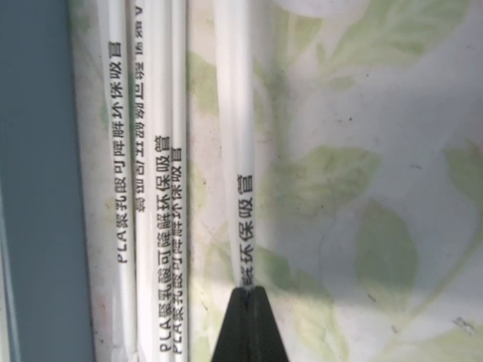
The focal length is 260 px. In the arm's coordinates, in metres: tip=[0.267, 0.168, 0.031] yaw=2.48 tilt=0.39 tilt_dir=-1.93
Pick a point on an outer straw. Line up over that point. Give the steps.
Outer straw: at (233, 112)
Where the gripper would land: (246, 266)
Gap right in the image: about -0.004 m
Gap up in the image: about 0.063 m
Image right, in the arm's axes = (cos(yaw), sin(yaw)) = (cos(2.48), sin(2.48)) = (-0.789, 0.614)
Image up, in the arm's axes = (-sin(yaw), cos(yaw)) = (-0.614, -0.789)
Move = gap right * image right + gap up * image up = -0.004 * (-0.789, 0.614) + 0.063 * (-0.614, -0.789) = (-0.036, -0.052) m
Goal = tip + move = (0.267, 0.168) + (-0.036, -0.052) = (0.231, 0.116) m
Length of the move = sqrt((-0.036)^2 + (-0.052)^2) = 0.063 m
Lined up to begin with (within 0.02 m)? 0.063 >= 0.02, so no
